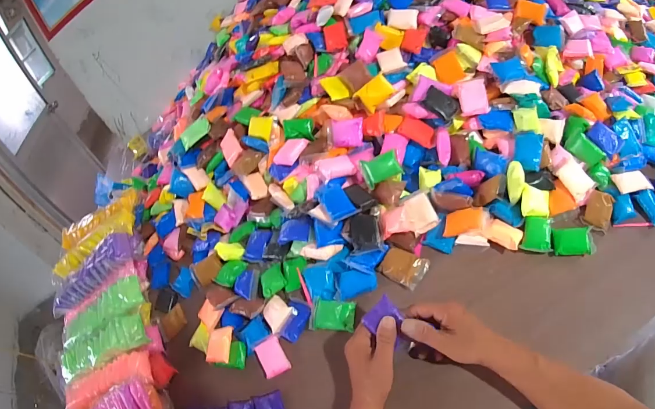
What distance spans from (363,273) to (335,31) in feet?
1.543

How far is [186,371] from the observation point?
547mm

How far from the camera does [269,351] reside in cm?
51.8

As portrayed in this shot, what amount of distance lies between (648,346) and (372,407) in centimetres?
78.3

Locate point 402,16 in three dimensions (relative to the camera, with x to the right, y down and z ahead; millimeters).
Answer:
(132, -369, 619)

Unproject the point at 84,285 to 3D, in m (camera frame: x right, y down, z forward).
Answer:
(-0.535, 0.164, 0.624)

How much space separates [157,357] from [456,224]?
0.574m

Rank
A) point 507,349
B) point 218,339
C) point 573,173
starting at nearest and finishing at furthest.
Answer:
point 507,349 → point 573,173 → point 218,339

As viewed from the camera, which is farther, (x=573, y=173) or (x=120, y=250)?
(x=120, y=250)

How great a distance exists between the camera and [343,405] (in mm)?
447

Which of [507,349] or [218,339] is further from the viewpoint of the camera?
[218,339]

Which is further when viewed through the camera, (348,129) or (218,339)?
(348,129)

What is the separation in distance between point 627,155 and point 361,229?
0.482 metres

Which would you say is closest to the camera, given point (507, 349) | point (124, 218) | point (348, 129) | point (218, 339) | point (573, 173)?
point (507, 349)

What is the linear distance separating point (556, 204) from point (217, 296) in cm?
59.4

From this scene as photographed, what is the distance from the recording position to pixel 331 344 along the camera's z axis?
0.505 meters

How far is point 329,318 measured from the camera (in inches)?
20.06

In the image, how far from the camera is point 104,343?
0.551m

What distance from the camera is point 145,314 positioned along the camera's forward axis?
617mm

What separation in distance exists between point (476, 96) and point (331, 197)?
0.301 meters

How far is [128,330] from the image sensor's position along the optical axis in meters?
0.550

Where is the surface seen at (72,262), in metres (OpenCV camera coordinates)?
(-0.613, 0.127, 0.676)

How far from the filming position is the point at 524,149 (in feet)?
1.679
